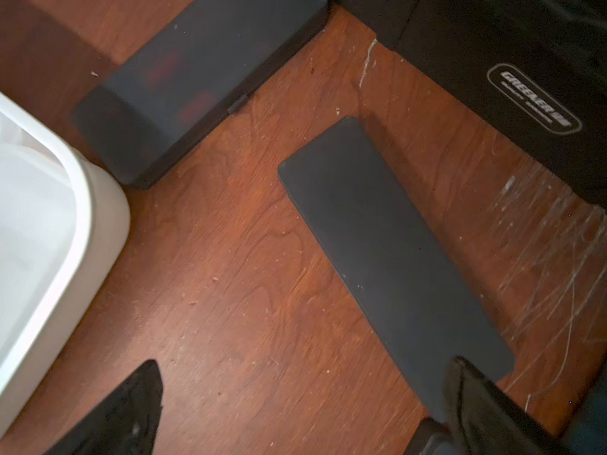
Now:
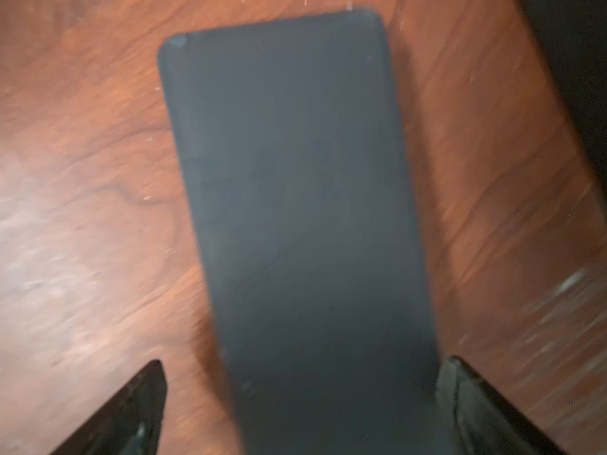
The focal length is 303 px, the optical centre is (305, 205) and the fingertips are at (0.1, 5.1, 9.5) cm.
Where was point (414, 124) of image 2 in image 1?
[390, 143]
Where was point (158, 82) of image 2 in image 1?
[270, 181]
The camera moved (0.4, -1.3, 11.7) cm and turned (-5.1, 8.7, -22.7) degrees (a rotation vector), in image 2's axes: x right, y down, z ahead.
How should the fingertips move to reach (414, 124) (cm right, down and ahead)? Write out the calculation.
In image 1: (390, 143)
Lens distortion: small
With the camera's turn undone = (390, 143) rotated by (5.1, -8.7, 22.7) degrees = (366, 146)
Shift in x = 366 - 414 = -48 px
Pixels from centre = 366 - 305 = 61 px
Depth = (focal length · move right - pixels from centre · move ahead) / shift = (303 · 0.4 - 61 · 11.7) / (-48) = (121.2 - 713.7) / (-48) = -592.5 / (-48) = 12.3 cm
Right of the camera ≈ 4.5 cm
Down from the camera ≈ -3.1 cm
From the fingertips = (right, down, depth) - fingertips = (4.5, -3.1, 12.3) - (0.1, 5.1, 9.5) = (4.4, -8.2, 2.8) cm
If I closed now, would that point be between the fingertips? no
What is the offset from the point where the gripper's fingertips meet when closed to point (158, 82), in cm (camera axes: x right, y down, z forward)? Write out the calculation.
In image 1: (270, 181)
Lens distortion: small
With the camera's turn undone = (270, 181) rotated by (5.1, -8.7, 22.7) degrees = (241, 132)
Shift in x = 241 - 158 = 83 px
Pixels from centre = 241 - 305 = -64 px
Depth = (focal length · move right - pixels from centre · move ahead) / shift = (303 · 0.4 - (-64) · 11.7) / 83 = (121.2 - (-748.8)) / 83 = 870 / 83 = 10.5 cm
Right of the camera ≈ -5.1 cm
Down from the camera ≈ -4.0 cm
From the fingertips = (right, down, depth) - fingertips = (-5.1, -4.0, 10.5) - (0.1, 5.1, 9.5) = (-5.2, -9.1, 1.0) cm
If I closed now, would that point be between the fingertips? no
